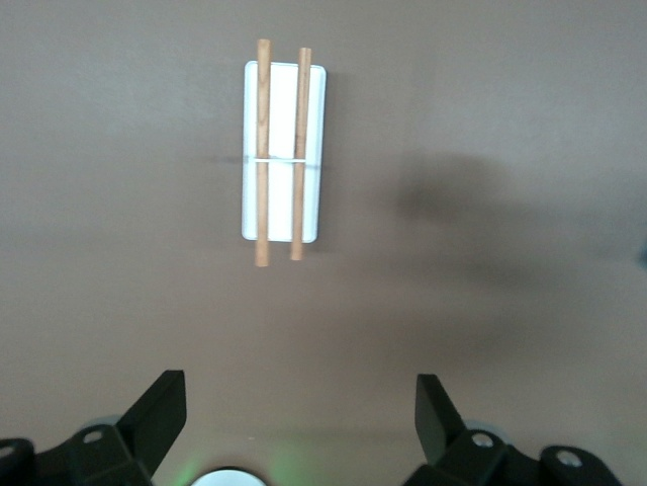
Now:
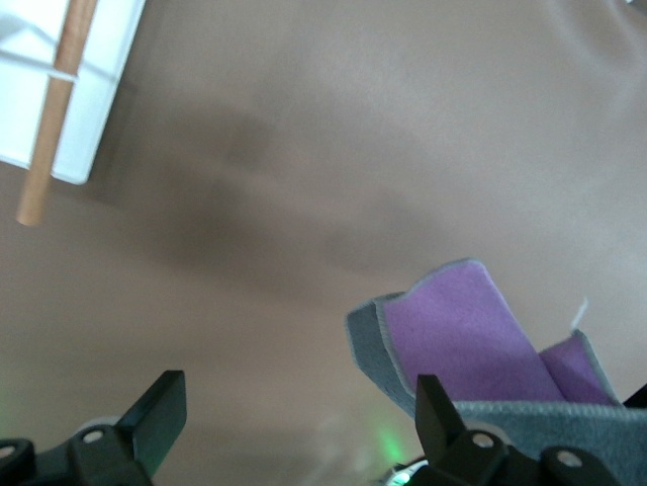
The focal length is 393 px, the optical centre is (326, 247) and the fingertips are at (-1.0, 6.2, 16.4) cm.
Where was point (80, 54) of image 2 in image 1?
[305, 146]
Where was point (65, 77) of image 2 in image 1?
[300, 161]
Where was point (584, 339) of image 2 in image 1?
out of view
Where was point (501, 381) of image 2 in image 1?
out of view
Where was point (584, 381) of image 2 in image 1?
out of view
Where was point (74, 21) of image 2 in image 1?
[299, 129]
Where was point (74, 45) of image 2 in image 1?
[301, 141]
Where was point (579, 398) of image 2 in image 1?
out of view
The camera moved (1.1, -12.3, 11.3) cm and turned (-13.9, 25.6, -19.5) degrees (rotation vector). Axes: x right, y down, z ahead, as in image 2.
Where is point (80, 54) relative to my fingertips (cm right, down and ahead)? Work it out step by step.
Match in image 1: (305, 146)
Lens distortion: small
Without the rotation = (305, 146) rotated by (13.9, -25.6, 19.5) degrees = (166, -20)
Shift in x = 166 − 80 = 86 px
Pixels from centre = 166 − 326 = -160 px
Depth = (focal length × move right − pixels from centre × move ahead) / shift = (393 × 1.1 − (-160) × 11.3) / 86 = (432.3 − (-1808)) / 86 = 2240.3 / 86 = 26.1 cm
Right of the camera ≈ -16.6 cm
Down from the camera ≈ -12.9 cm
Offset = (right, down, depth) − fingertips = (-16.6, -12.9, 26.1) − (-1.0, 6.2, 16.4) = (-15.6, -19.1, 9.7) cm
Would closing now pinch that exact spot? no
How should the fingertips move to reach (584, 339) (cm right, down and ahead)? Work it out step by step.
Match in image 1: out of view, so can't triangulate
Depth ≈ 21.4 cm
Right of the camera ≈ 14.2 cm
Down from the camera ≈ 5.1 cm
Offset = (right, down, depth) − fingertips = (14.2, 5.1, 21.4) − (-1.0, 6.2, 16.4) = (15.2, -1.1, 5.0) cm
Would closing now pinch that exact spot? no
